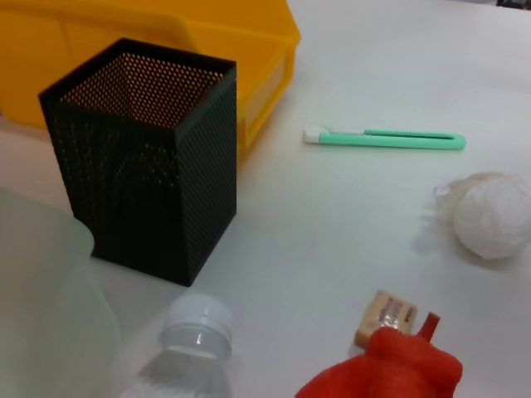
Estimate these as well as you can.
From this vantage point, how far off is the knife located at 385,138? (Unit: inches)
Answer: 15.6
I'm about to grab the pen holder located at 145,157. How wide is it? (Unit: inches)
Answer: 3.9
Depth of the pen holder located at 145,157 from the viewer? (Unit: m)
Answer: 0.235
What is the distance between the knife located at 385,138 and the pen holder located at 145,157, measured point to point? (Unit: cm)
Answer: 22.4
